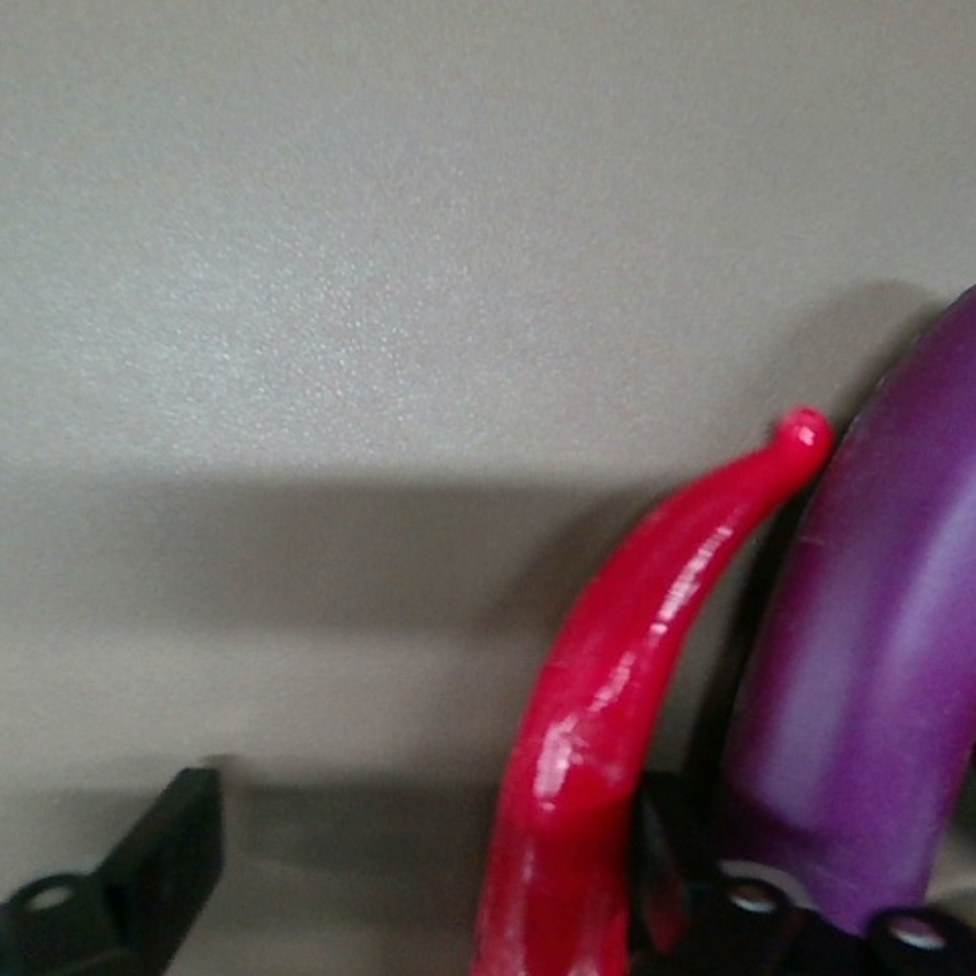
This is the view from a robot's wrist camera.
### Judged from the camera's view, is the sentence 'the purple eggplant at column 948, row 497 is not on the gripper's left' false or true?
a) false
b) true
b

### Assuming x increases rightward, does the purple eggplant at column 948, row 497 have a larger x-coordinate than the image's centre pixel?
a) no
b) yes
b

